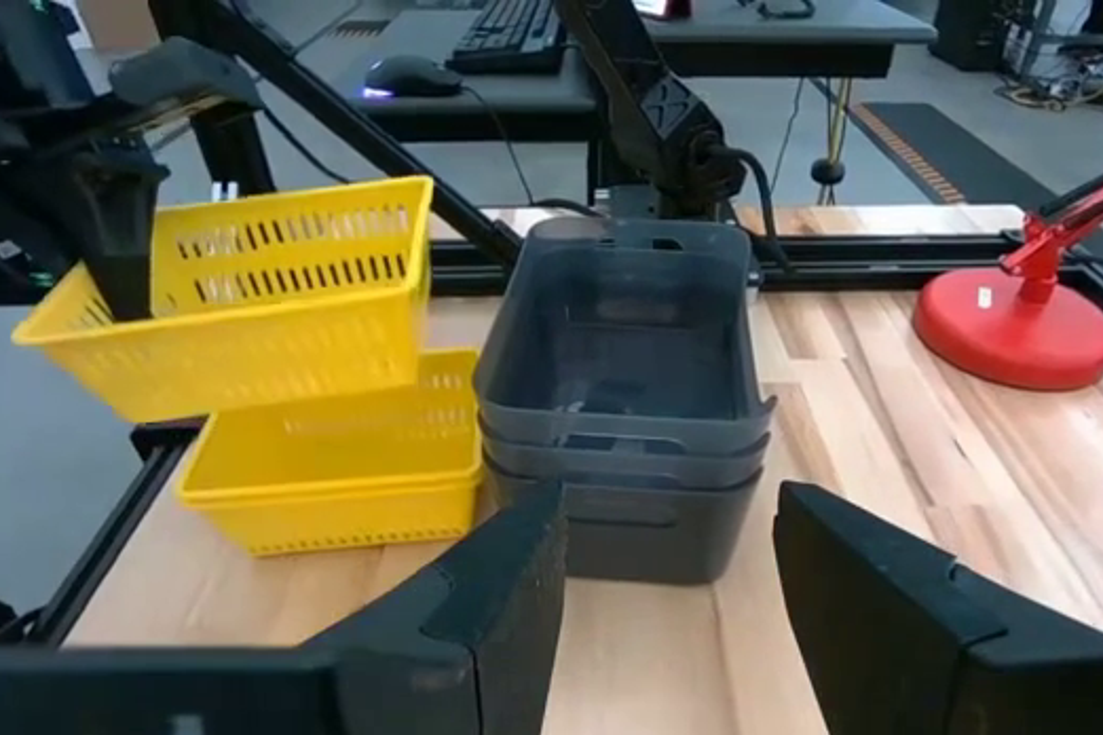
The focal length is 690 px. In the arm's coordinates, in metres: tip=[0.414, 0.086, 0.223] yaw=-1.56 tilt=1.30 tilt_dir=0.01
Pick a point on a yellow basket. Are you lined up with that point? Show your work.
Yellow basket: pixel (239, 286)
Going straight down, the gripper lands: below the picture
Error right in the picture ≈ -0.211 m
Error up in the picture ≈ 0.249 m
Picture right, in the arm's axes = (cos(yaw), sin(yaw)) = (cos(-1.56), sin(-1.56)) = (0.011, -1.000)
Picture up, in the arm's axes = (-sin(yaw), cos(yaw)) = (1.000, 0.011)
Move = error right × picture right + error up × picture up = -0.211 × (0.011, -1.000) + 0.249 × (1.000, 0.011) = (0.247, 0.214) m
Goal = tip + move = (0.414, 0.086) + (0.247, 0.214) = (0.661, 0.300) m
Distance to move = √(0.247² + 0.214²) = 0.327 m
Lined up (within 0.02 m)? 0.327 ≥ 0.02, so no
